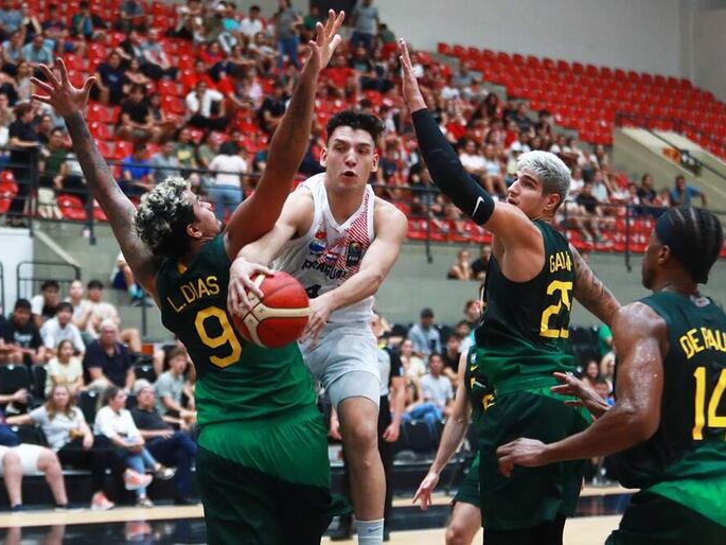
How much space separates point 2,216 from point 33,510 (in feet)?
15.6

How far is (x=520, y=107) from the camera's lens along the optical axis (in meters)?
23.4

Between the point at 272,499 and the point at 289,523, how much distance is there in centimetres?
11

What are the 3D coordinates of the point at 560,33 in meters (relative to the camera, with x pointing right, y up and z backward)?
(4.31, 5.23, -27.74)

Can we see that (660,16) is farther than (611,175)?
Yes

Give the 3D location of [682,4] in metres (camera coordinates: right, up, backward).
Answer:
(7.54, 6.33, -29.97)

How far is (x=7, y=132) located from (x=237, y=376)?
11.2 metres

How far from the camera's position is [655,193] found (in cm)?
2344

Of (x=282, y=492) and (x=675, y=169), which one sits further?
(x=675, y=169)

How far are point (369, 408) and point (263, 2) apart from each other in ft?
59.4

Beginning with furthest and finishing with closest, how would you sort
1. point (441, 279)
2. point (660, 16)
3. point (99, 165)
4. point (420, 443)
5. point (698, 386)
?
point (660, 16) > point (441, 279) > point (420, 443) > point (99, 165) > point (698, 386)

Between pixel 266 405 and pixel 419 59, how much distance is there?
1957 cm

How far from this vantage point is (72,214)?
610 inches

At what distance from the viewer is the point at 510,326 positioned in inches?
203

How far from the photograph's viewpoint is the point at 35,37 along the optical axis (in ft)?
53.5

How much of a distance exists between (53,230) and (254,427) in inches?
438

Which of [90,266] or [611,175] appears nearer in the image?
[90,266]

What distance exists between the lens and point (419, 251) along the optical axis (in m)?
18.4

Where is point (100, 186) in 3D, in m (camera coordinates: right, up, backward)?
(-1.04, 0.34, -5.01)

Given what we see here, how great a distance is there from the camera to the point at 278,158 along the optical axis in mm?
4254

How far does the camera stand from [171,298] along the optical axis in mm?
4468

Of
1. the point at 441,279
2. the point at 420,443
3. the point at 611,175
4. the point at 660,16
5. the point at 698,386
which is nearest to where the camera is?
the point at 698,386

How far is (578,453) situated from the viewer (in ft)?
13.0
